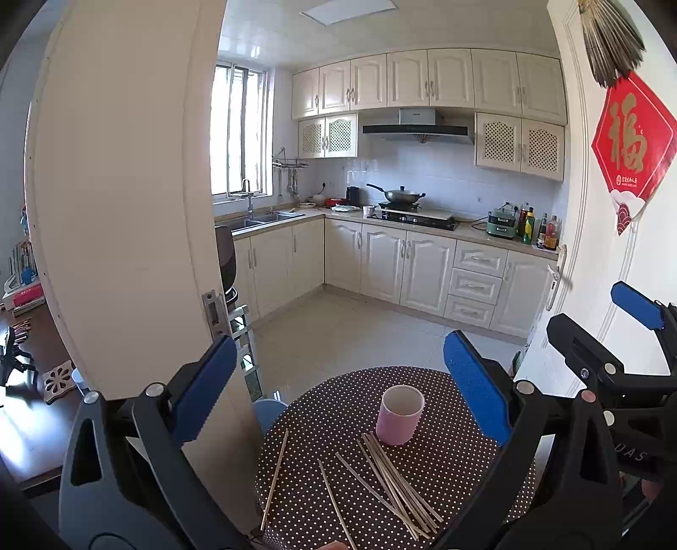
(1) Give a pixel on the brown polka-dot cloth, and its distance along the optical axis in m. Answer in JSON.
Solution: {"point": [449, 466], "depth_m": 0.34}
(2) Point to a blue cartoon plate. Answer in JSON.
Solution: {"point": null}
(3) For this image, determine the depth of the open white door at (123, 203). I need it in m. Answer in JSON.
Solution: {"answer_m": 0.23}
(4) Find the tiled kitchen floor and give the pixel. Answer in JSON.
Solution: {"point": [347, 334]}
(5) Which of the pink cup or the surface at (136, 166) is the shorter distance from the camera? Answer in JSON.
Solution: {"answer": "surface at (136, 166)"}
